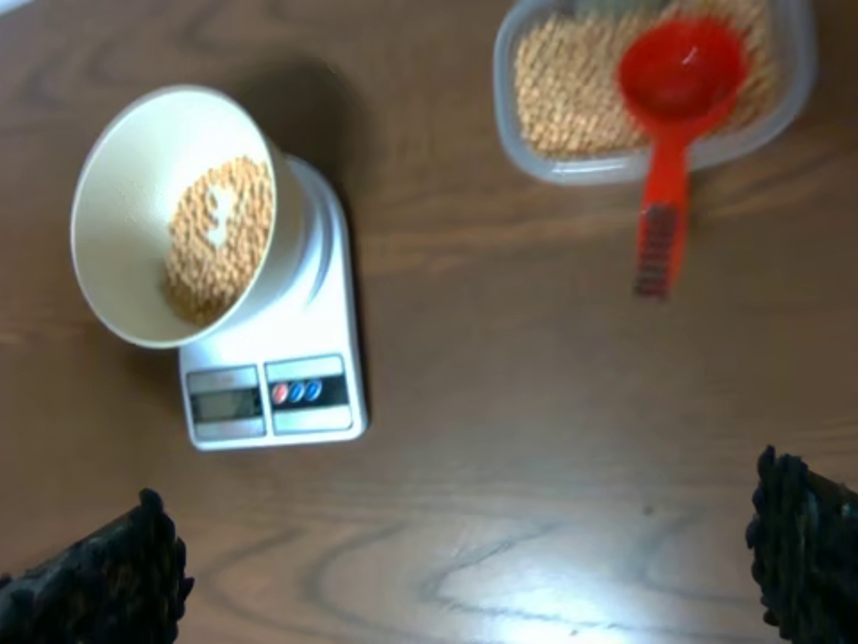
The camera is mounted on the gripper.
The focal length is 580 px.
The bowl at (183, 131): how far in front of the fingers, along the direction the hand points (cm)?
Approx. 34.3 centimetres.
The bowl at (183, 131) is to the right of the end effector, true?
no
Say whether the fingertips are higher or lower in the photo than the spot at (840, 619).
In the photo, the fingertips appear higher than the spot at (840, 619).
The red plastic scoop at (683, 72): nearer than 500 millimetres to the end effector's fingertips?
yes
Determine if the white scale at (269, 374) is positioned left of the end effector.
yes
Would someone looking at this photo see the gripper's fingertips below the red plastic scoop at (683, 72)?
Yes.
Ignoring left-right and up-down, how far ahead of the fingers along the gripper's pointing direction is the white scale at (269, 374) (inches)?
11.9 inches ahead.
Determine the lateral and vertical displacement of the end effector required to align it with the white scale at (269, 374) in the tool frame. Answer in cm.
The gripper should go 13.3 centimetres to the left and 14.6 centimetres down.
